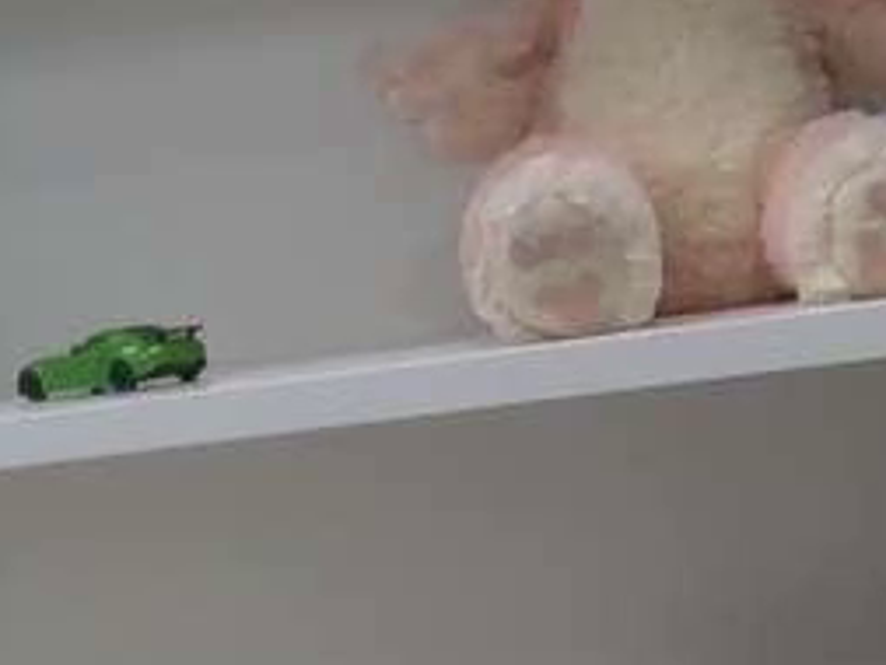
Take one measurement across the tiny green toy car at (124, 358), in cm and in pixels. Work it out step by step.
True size ~ 7.3 cm
Edges: (27, 370), (204, 349)
Apparent size = sqrt((204 - 27)**2 + (370 - 349)**2) = 178 px
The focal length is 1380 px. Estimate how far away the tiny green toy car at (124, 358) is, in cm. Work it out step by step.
Depth = focal length * true size / apparent size = 1380 * 7.3 / 178 = 56.6 cm
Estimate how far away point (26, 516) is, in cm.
72.6
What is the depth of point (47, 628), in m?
0.737
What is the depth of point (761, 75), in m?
0.532
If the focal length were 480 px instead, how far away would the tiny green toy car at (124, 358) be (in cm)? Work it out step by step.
Depth = focal length * true size / apparent size = 480 * 7.3 / 178 = 19.7 cm
